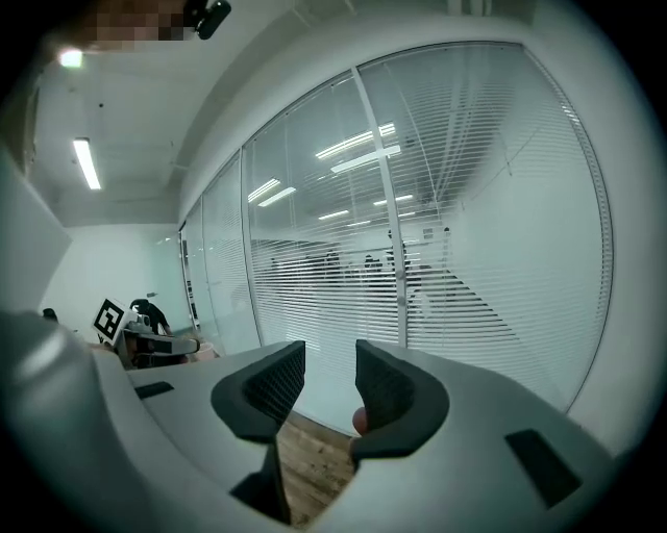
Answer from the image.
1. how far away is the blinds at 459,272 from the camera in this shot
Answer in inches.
20
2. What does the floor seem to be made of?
It seems to be made of wood or a wood-look material.
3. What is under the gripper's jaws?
A brown floor
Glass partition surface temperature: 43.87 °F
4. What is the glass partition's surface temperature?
43.87 °F
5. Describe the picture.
A fisheye view past a gripper with black jaws shows a white room with a long glass partition, slatted blinds and ceiling lights.
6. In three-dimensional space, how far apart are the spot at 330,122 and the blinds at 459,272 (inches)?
38
